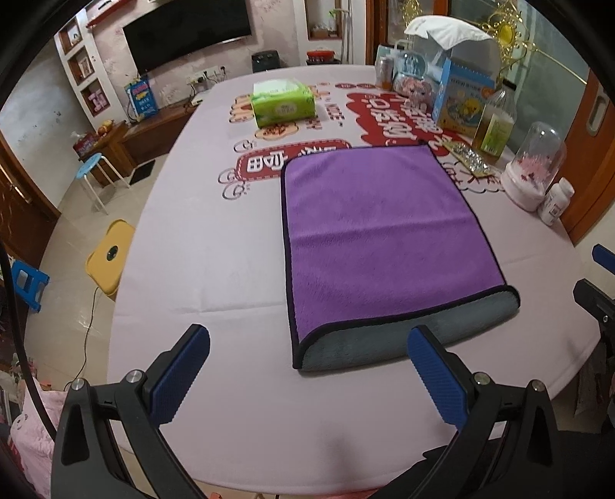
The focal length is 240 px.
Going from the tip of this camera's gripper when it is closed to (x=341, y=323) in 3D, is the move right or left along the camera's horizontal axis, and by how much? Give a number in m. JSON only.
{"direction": "right", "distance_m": 0.035}

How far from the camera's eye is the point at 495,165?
36.9 cm

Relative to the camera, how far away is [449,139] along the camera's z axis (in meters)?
0.415

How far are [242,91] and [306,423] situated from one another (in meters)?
0.861

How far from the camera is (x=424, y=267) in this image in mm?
265

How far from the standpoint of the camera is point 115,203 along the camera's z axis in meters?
1.578

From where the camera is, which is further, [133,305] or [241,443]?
[133,305]

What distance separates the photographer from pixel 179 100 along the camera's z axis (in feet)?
5.528

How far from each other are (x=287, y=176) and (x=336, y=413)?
335mm

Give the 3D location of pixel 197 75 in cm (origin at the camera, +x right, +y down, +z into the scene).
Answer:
(-99.7, -170.6, 150.2)

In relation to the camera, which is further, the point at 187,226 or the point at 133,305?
the point at 187,226

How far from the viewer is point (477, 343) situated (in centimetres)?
21.5

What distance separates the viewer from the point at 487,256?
0.864 feet

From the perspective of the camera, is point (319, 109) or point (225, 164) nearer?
point (225, 164)

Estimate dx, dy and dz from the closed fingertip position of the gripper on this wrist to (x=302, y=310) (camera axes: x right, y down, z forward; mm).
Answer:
(-4, 20, 122)

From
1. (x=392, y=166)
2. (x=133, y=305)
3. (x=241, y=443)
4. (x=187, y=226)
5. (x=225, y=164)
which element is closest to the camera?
(x=241, y=443)

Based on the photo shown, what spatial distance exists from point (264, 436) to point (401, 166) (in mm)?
433

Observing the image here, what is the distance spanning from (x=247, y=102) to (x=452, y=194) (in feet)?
1.906

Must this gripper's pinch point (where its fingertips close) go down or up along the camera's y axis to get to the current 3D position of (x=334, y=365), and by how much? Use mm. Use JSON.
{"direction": "down", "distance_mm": 68}

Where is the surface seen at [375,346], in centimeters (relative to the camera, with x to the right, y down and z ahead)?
(6.9, 8.6, 21.8)

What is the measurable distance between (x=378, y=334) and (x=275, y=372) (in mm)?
114

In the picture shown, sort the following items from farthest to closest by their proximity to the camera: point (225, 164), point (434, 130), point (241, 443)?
point (434, 130) → point (225, 164) → point (241, 443)

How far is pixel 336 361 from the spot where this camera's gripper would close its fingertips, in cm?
11.0

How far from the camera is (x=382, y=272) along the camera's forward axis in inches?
10.50

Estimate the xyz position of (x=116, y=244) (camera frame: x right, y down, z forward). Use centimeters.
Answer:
(-77.1, -6.4, 73.4)

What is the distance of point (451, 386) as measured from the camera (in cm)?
6.5

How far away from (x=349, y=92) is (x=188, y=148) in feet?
1.525
